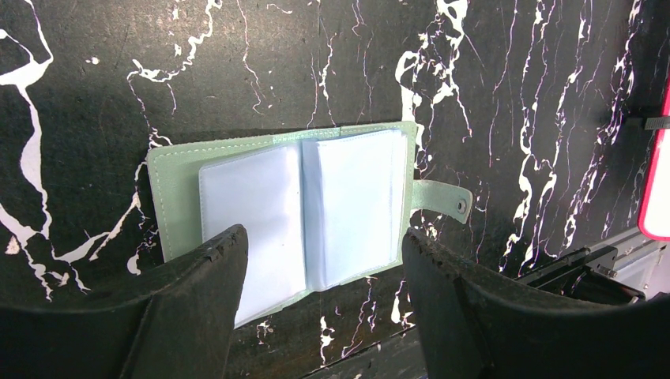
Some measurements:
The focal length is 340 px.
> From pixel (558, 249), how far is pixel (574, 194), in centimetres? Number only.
6.6
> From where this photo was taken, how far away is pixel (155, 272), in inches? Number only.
3.6
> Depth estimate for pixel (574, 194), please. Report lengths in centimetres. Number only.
36.8
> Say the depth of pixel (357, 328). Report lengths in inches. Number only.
10.0
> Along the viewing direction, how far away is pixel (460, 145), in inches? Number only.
10.0
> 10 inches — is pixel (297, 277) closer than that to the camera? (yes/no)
yes
